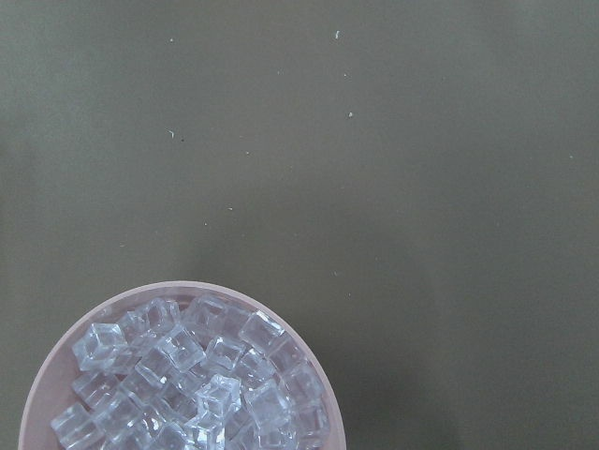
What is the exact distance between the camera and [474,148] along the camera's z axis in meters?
0.350

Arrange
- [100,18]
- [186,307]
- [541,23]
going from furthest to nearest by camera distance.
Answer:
[100,18] > [541,23] > [186,307]

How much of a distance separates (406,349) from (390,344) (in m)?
0.013

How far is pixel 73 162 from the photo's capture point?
38.5 cm

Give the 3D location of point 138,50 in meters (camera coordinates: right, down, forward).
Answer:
(-0.145, -0.159, 0.390)

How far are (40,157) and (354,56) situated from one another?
11.43 inches

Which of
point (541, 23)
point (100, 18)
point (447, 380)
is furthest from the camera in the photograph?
point (100, 18)

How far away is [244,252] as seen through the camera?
14.20 inches

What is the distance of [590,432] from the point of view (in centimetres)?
31.9

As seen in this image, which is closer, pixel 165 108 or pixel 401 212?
pixel 401 212

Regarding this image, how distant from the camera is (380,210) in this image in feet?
1.157

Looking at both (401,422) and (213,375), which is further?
(401,422)

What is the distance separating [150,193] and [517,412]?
13.39 inches

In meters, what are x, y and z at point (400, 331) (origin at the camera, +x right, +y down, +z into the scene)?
(0.078, 0.081, 0.341)

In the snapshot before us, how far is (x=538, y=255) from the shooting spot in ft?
1.103

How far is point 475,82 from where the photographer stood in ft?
1.167

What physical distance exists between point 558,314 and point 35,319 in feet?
1.399

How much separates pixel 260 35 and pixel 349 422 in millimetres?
329

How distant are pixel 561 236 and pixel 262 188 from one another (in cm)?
23.8

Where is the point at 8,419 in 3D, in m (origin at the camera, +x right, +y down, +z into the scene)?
(-0.247, 0.162, 0.366)

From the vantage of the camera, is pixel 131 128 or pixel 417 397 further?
pixel 131 128

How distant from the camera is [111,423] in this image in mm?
291

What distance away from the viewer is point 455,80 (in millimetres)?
358
